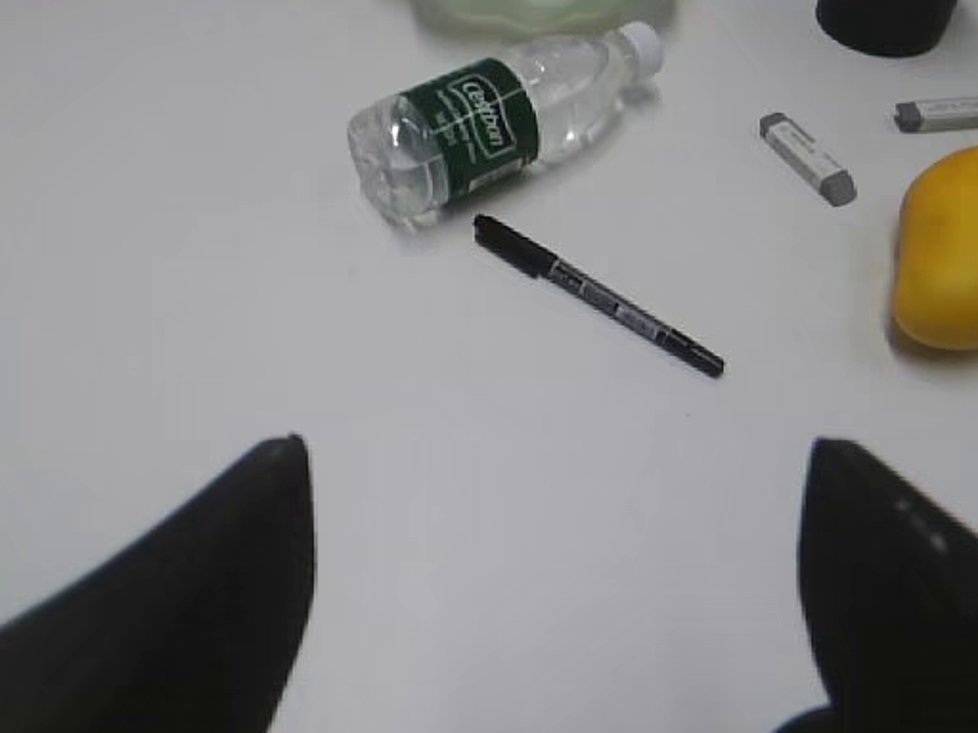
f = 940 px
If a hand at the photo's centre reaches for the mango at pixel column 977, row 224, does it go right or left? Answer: Right
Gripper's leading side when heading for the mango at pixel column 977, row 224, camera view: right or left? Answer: Right
